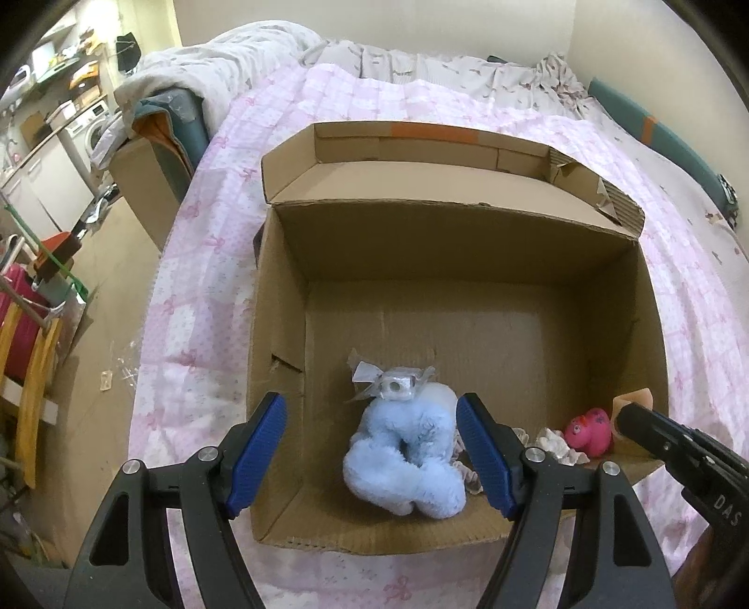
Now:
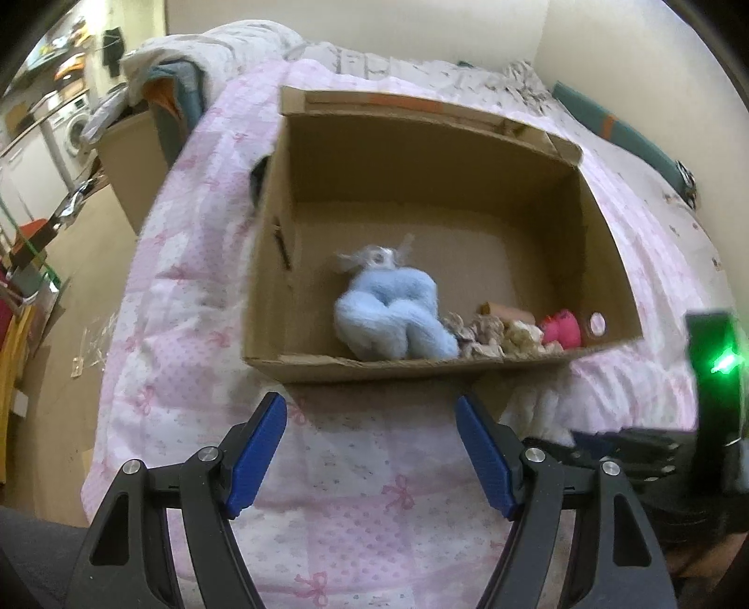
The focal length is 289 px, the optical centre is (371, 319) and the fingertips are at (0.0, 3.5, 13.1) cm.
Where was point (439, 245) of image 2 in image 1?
[467, 331]
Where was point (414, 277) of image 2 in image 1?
[430, 417]
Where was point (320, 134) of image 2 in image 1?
[322, 218]
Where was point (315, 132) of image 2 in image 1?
[314, 217]
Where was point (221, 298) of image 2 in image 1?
[234, 390]
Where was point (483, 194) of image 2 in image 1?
[524, 269]
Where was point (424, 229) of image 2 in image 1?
[451, 316]
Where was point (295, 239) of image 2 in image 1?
[306, 331]
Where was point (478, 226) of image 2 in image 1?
[511, 305]
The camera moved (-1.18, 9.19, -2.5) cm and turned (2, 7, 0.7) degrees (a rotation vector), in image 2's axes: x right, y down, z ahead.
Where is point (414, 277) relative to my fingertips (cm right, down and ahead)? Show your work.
In image 1: (430, 417)
Lens distortion: small
Without the rotation = (430, 417) rotated by (-2, -7, -0.7) degrees = (396, 426)
Parallax in y = 426 − 277 = 149 px
Pixels from centre = 426 − 319 = 107 px
Depth = (focal length × move down − pixels from centre × move ahead) / parallax = (289 × 9.19 − 107 × (-2.5)) / 149 = (2655.91 − (-267.5)) / 149 = 2923.41 / 149 = 19.6 cm
Right of the camera = (x − centre x) × depth / focal length = (414 − 371) × 19.6 / 289 = 2.9 cm
Down from the camera = (y − centre y) × depth / focal length = (277 − 319) × 19.6 / 289 = -2.8 cm
Offset = (right, down, depth) − fingertips = (2.9, -2.8, 19.6) − (0.0, 3.5, 13.1) = (2.9, -6.3, 6.5) cm
Is that point where the fingertips would close? no
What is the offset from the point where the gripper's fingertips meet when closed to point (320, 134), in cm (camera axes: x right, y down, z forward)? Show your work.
In image 1: (322, 218)
Lens distortion: too large to triangulate
Estimated depth ≈ 18.8 cm
Right of the camera ≈ -3.9 cm
Down from the camera ≈ -14.3 cm
Offset = (right, down, depth) − fingertips = (-3.9, -14.3, 18.8) − (0.0, 3.5, 13.1) = (-3.9, -17.8, 5.7) cm
Is that point where the fingertips would close? no
